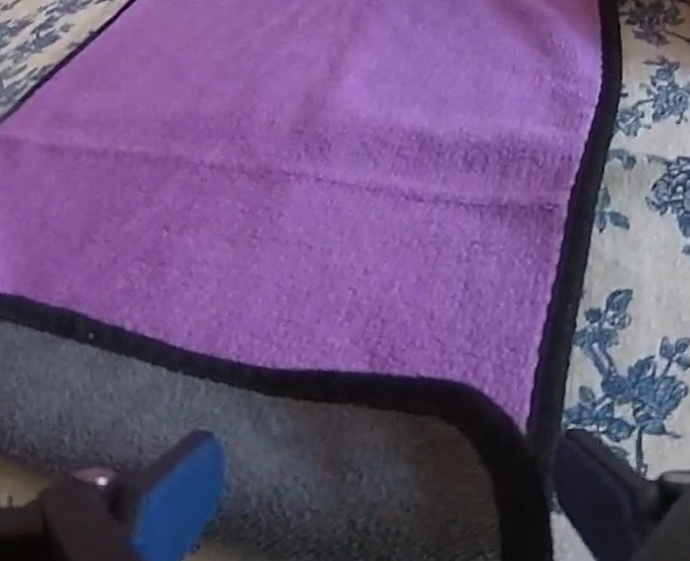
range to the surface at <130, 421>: 7.2 in
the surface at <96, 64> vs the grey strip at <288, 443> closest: The grey strip at <288, 443>
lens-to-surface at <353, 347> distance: 8.1 in
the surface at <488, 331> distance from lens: 7.9 in
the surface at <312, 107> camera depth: 11.3 in
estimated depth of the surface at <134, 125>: 11.8 in
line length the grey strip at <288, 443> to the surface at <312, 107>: 6.2 in
